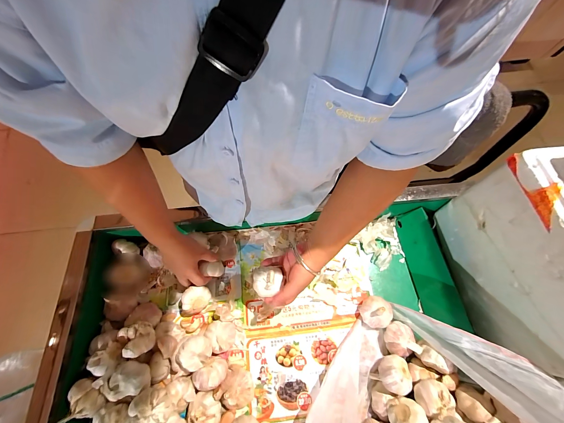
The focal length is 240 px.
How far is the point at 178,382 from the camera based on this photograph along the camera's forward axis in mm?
384

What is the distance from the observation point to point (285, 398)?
1.344 ft

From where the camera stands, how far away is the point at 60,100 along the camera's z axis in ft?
0.627

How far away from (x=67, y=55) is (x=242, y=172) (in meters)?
0.160

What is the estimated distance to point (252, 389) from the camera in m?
0.397

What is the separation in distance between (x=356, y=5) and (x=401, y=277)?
0.491 m

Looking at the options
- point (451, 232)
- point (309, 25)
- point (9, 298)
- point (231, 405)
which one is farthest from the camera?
point (9, 298)

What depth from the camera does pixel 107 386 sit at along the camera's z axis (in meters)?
0.354

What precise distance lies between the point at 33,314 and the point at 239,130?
1670 mm

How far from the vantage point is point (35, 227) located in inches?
51.71

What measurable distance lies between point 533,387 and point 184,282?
0.530 metres

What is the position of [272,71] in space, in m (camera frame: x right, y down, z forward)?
(-0.007, -0.099, 0.169)

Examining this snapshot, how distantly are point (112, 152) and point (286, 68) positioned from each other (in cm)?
22.3

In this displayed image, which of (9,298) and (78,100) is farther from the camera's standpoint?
(9,298)

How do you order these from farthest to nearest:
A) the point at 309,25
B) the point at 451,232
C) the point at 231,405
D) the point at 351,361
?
the point at 451,232 > the point at 351,361 > the point at 231,405 > the point at 309,25

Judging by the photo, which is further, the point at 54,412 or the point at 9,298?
the point at 9,298

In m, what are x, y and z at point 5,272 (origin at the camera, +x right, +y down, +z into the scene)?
(-1.384, 0.307, 1.196)

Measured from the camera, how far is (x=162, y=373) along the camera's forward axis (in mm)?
390

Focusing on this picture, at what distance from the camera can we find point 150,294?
0.476m

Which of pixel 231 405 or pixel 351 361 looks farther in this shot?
pixel 351 361

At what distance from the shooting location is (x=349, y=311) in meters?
0.471

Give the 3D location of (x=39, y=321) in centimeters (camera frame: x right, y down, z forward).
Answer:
(-121.8, 55.4, 119.9)

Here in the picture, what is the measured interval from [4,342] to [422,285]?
1758mm
